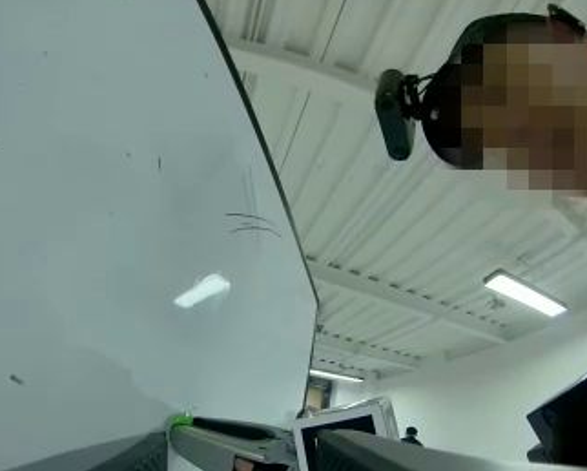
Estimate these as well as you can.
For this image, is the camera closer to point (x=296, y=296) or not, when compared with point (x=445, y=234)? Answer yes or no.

Yes.

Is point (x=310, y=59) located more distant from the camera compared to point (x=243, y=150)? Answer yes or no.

Yes.

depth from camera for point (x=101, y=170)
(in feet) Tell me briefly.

Depth: 0.6 feet.

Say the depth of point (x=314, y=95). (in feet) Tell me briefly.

About 5.2 feet.

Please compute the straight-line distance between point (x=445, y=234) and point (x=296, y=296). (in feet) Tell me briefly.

I get 6.6 feet.

